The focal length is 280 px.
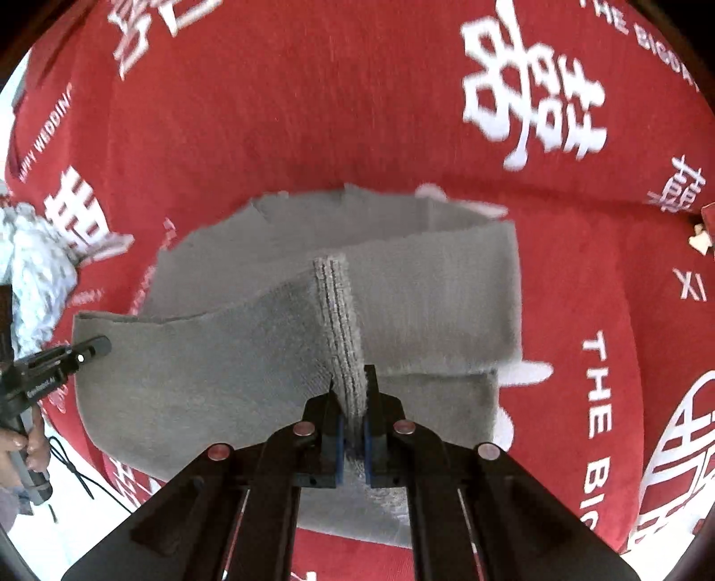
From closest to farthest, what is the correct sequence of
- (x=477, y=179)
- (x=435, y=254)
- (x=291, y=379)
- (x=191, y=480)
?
(x=191, y=480)
(x=291, y=379)
(x=435, y=254)
(x=477, y=179)

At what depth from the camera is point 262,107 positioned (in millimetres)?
229

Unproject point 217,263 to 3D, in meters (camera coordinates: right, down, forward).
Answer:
(-0.170, -0.049, 0.314)

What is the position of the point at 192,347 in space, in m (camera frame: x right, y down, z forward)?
(-0.120, 0.035, 0.178)

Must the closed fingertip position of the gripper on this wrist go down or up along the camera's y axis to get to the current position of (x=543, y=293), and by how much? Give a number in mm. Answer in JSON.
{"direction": "up", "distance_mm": 45}

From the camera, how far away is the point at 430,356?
182mm

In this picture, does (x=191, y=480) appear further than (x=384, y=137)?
No

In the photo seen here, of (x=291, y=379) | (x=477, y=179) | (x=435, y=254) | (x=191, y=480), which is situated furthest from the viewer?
(x=477, y=179)

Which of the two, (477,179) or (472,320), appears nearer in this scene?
(472,320)

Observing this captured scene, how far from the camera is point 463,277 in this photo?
203 millimetres

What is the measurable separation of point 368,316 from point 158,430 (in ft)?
0.654

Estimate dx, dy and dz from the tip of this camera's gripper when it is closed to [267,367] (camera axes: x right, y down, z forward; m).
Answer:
(-0.055, 0.005, 0.036)

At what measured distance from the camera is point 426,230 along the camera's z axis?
0.906ft

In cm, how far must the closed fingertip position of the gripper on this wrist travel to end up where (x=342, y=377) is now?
2.3

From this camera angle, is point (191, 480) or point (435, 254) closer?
point (191, 480)

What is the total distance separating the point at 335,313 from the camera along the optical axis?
10.9 centimetres

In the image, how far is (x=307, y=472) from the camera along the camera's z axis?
0.067 meters

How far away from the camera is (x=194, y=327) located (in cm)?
17.8

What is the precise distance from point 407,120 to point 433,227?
0.396 feet

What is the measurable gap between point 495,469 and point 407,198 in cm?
30.2

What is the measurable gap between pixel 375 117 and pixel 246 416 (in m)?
0.296

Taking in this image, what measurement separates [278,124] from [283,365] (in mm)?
256

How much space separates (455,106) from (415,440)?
0.289m

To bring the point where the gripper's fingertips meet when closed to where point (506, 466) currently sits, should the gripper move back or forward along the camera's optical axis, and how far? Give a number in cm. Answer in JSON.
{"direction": "back", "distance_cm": 7.2}

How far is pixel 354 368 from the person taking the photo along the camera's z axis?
10.8 cm

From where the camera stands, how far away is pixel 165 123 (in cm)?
23.4

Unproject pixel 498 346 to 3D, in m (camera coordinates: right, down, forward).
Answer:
(0.107, 0.033, 0.178)
